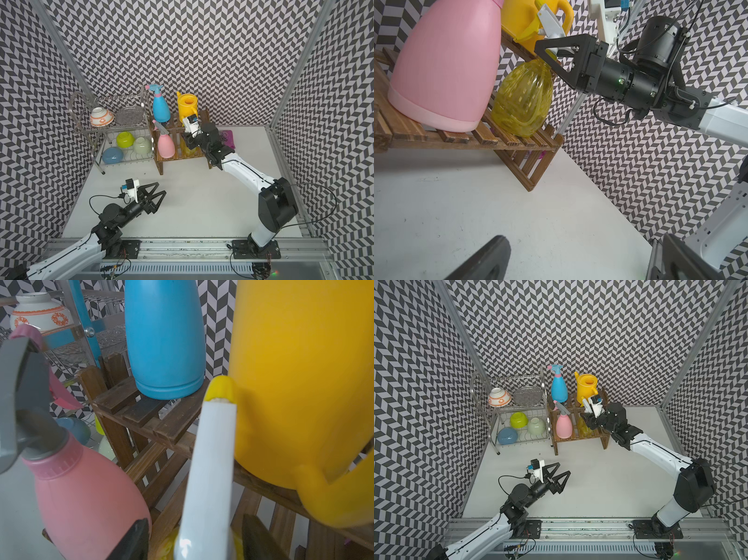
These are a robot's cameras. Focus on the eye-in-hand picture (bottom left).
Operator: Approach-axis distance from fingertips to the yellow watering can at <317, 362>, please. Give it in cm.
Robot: 2.0 cm
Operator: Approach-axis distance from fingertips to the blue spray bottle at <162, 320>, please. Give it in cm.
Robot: 11.0 cm
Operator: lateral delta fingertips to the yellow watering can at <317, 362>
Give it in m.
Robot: right: 0.053 m
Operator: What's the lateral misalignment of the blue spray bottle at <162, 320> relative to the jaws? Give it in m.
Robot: left: 0.022 m
